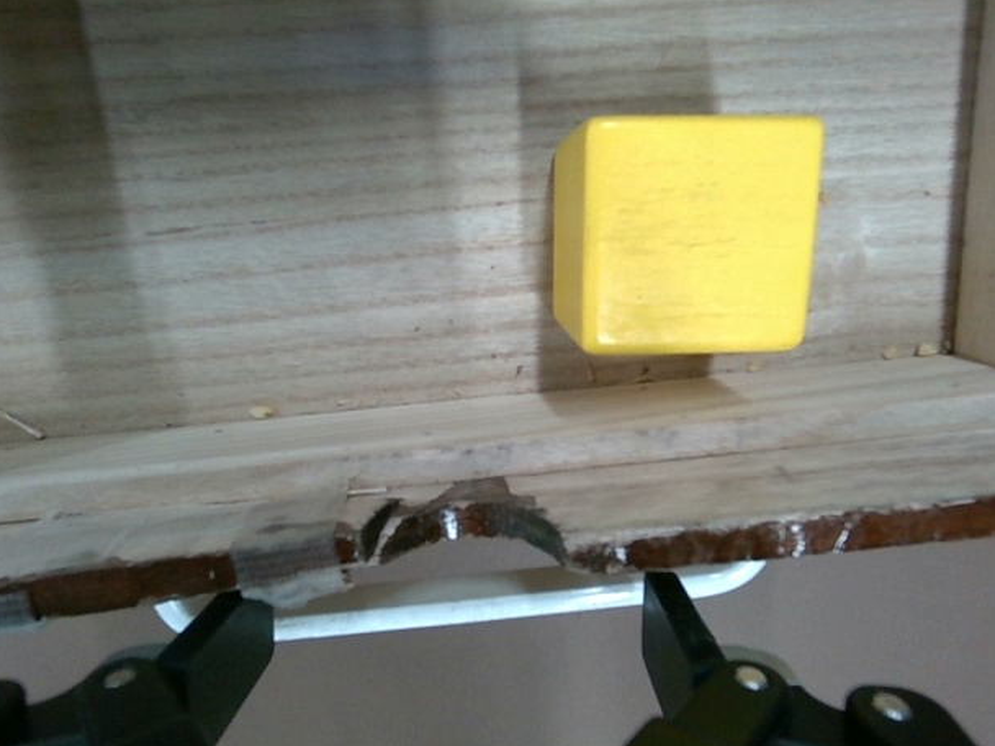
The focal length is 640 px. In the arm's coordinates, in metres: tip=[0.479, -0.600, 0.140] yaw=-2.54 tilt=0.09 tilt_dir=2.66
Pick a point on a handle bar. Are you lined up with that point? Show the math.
Handle bar: at (459, 604)
Going straight down, the gripper lands at: (459, 524)
Offset right in the image ≈ -0.001 m
Offset up in the image ≈ -0.015 m
Image right, in the arm's axes = (cos(yaw), sin(yaw)) = (cos(-2.54), sin(-2.54)) = (-0.824, -0.566)
Image up, in the arm's axes = (-sin(yaw), cos(yaw)) = (0.566, -0.824)
Move = offset right × image right + offset up × image up = -0.001 × (-0.824, -0.566) + (-0.015) × (0.566, -0.824) = (-0.008, 0.013) m
Goal = tip + move = (0.479, -0.600) + (-0.008, 0.013) = (0.471, -0.587) m
Length of the move = √((-0.008)² + 0.013²) = 0.015 m
Lined up (within 0.02 m)? 0.015 < 0.02, so yes
